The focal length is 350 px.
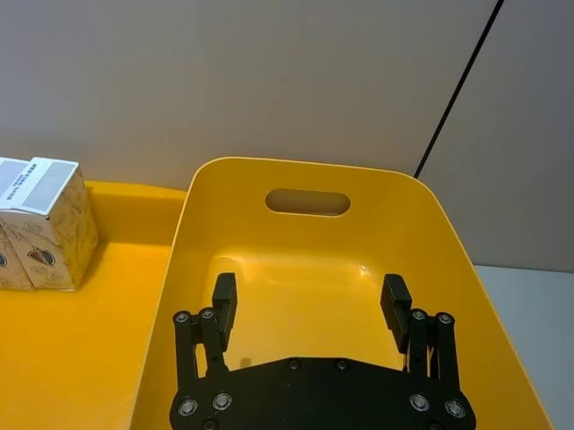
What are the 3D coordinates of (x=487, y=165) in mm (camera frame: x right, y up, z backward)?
(178, 45, -313)

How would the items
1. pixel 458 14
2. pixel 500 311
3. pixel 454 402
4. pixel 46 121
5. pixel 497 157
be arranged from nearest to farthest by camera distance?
pixel 454 402 → pixel 458 14 → pixel 46 121 → pixel 497 157 → pixel 500 311

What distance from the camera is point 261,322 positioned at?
1.063ft

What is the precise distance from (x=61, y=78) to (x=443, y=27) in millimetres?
273

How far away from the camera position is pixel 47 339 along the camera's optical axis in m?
0.28

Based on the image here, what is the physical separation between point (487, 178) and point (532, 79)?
0.09 meters

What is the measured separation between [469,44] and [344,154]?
0.394 feet

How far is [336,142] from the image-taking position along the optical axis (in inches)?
11.77

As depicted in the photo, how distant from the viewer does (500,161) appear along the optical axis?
0.31 metres

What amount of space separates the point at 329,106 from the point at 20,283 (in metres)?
0.30

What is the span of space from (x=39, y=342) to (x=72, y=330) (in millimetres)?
23

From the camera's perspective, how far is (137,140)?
295mm

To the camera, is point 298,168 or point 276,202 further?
point 276,202

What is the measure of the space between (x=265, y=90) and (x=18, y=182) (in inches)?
7.73

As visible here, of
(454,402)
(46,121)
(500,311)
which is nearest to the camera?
(454,402)

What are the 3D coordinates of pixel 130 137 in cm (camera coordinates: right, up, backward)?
(-13.2, 6.5, -29.3)

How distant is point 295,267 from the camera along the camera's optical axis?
1.219ft

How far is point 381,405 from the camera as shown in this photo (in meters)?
0.11

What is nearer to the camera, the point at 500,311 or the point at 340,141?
the point at 340,141

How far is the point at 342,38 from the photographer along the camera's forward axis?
0.784ft

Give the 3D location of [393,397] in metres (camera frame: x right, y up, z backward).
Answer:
(0.033, -0.057, -0.110)

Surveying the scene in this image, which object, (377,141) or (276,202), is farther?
(276,202)

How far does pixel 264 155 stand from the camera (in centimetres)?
30.7
